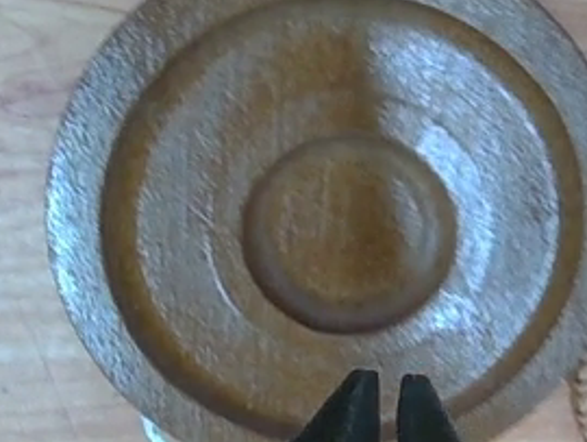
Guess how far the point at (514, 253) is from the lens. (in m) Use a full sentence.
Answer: Seen from the camera, the point at (514, 253) lies at a depth of 0.162 metres.
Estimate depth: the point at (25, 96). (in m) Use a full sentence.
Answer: The camera is separated from the point at (25, 96) by 0.164 metres.
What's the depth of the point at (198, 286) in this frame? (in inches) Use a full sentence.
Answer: The point at (198, 286) sits 6.5 inches from the camera.
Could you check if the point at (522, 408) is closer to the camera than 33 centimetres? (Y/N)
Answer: Y
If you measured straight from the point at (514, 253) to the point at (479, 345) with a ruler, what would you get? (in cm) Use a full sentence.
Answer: The distance from the point at (514, 253) to the point at (479, 345) is 2.1 centimetres.
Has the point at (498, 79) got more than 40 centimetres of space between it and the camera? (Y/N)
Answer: N
